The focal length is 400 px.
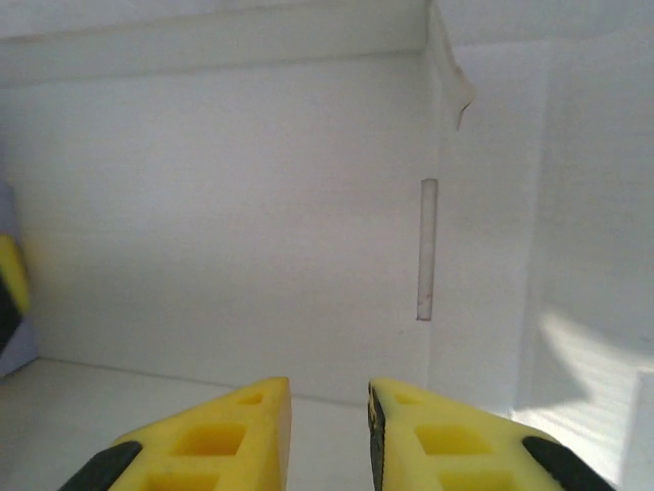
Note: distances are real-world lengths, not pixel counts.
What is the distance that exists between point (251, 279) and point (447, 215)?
0.078 meters

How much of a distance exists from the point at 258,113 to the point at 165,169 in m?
0.046

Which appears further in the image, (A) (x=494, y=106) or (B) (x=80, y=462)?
(B) (x=80, y=462)

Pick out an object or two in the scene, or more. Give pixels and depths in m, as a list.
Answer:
- cream inner wall (225, 215): 0.156 m

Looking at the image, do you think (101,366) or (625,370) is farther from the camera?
(101,366)

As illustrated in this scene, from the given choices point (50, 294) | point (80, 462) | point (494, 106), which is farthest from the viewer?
point (80, 462)

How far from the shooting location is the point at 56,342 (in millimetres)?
199

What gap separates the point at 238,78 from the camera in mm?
141

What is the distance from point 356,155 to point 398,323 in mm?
62

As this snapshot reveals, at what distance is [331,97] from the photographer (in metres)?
0.134

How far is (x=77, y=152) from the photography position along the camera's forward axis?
0.168 metres

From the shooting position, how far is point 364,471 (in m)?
0.168

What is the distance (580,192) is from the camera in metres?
0.121

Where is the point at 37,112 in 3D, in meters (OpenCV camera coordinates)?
(-0.120, -0.057, 0.168)

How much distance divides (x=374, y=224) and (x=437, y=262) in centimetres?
2.5

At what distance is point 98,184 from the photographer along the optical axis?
0.169 m

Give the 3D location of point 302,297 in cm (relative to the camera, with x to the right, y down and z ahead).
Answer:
(-0.7, 1.9, 15.6)

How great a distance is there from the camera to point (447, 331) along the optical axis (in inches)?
5.65
